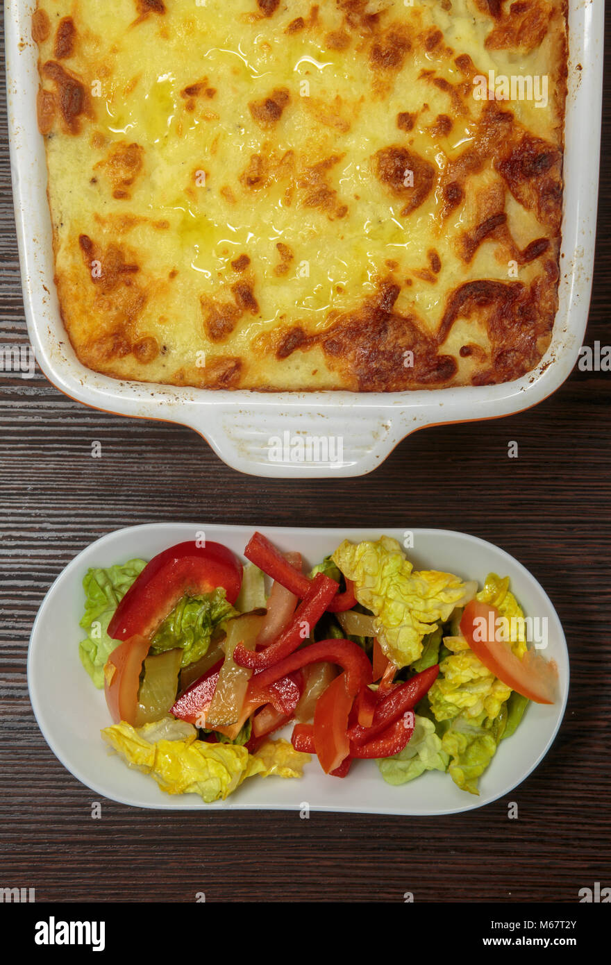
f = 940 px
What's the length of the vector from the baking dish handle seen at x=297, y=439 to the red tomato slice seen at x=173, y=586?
9.3cm
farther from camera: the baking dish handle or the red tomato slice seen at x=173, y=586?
the red tomato slice
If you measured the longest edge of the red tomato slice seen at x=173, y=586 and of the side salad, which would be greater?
the side salad
